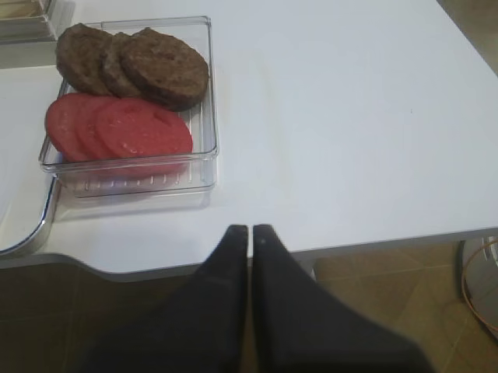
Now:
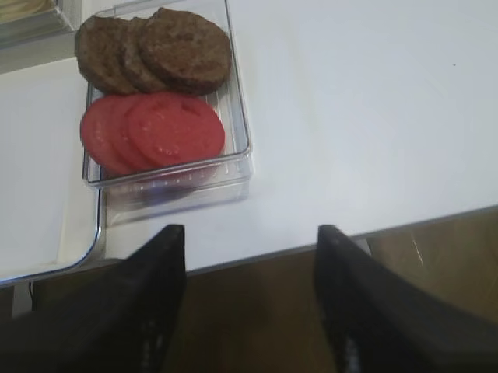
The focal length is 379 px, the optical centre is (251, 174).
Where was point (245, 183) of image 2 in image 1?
[207, 193]
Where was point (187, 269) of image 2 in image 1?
[131, 270]
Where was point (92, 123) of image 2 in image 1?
[60, 112]
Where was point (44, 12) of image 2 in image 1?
[32, 18]
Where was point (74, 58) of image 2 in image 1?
[53, 67]
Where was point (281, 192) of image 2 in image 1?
[242, 204]
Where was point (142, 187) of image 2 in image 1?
[99, 185]
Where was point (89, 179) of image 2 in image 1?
[46, 161]
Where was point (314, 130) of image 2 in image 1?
[280, 152]
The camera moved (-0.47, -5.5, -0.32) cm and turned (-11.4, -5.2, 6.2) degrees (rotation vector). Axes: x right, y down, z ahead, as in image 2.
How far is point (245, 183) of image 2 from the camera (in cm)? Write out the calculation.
Same point in image 1: (207, 193)
Lens distortion: small
With the camera's turn undone = (207, 193) rotated by (11.4, 5.2, -6.2) degrees = (240, 120)
Disparity in y = 120 - 183 = -63 px
Pixels from centre = 120 - 174 = -54 px
Depth = (focal length × move down - pixels from centre × move ahead) / disparity = (379 × (-5.5) - (-54) × (-0.32)) / (-63) = (-2084.5 - 17.28) / (-63) = -2101.78 / (-63) = 33.4 cm
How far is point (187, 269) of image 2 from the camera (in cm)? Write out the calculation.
Same point in image 1: (131, 270)
Lens distortion: small
With the camera's turn undone = (131, 270) rotated by (11.4, 5.2, -6.2) degrees = (178, 201)
Disparity in y = 201 - 269 = -68 px
Pixels from centre = 201 - 174 = 27 px
Depth = (focal length × move down - pixels from centre × move ahead) / disparity = (379 × (-5.5) - 27 × (-0.32)) / (-68) = (-2084.5 - (-8.64)) / (-68) = -2075.86 / (-68) = 30.5 cm
